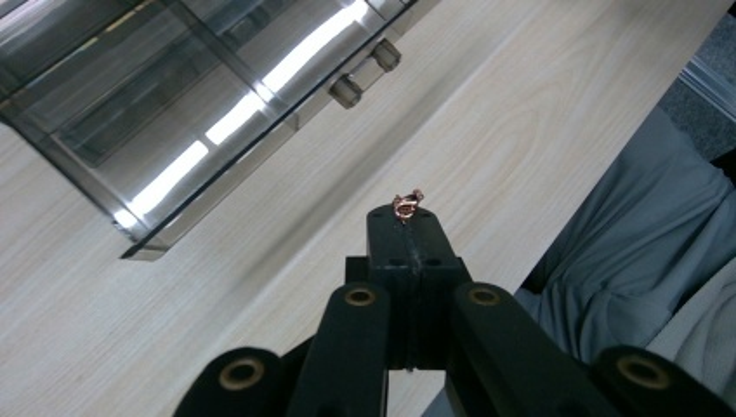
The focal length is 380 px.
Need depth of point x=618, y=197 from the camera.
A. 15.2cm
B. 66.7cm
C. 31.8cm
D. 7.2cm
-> C
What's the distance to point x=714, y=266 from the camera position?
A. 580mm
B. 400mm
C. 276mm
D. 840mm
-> C
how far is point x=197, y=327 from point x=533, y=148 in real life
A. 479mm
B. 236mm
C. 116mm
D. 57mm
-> B
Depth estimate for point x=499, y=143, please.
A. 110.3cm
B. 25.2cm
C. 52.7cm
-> B
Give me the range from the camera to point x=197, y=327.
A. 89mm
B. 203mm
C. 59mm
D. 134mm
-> B
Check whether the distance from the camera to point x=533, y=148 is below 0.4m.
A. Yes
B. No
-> A
